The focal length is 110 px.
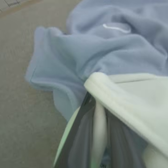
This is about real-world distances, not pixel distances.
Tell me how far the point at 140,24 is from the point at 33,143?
0.221 m

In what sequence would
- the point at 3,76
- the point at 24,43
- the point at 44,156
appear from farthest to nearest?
the point at 24,43 > the point at 3,76 > the point at 44,156

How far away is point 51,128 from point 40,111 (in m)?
0.027

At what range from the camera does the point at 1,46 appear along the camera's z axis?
0.200 m

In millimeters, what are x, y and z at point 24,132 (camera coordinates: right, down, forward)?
(-73, 61, 150)

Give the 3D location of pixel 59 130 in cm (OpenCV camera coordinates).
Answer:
(-3.0, 5.8, 14.8)

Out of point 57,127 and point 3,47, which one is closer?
point 57,127

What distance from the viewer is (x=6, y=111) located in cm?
16.0

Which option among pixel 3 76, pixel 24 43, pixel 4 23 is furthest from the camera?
pixel 4 23

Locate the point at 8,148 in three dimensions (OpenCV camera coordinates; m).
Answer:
(-0.092, 0.079, 0.145)

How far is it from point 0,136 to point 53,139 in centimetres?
6.7

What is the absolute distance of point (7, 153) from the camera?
0.472ft

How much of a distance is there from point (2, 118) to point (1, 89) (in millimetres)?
42

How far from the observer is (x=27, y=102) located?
16.2 centimetres

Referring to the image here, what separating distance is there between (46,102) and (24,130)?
4.3cm

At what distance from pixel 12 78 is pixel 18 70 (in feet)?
0.046

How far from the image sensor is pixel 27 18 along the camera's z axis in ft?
0.729

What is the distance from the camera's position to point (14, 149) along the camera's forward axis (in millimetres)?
145

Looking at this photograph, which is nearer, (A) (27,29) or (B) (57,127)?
(B) (57,127)

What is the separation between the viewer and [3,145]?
0.482 ft

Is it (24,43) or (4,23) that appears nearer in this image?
(24,43)

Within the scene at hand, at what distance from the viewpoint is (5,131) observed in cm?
15.2

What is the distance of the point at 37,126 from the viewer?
5.95 inches
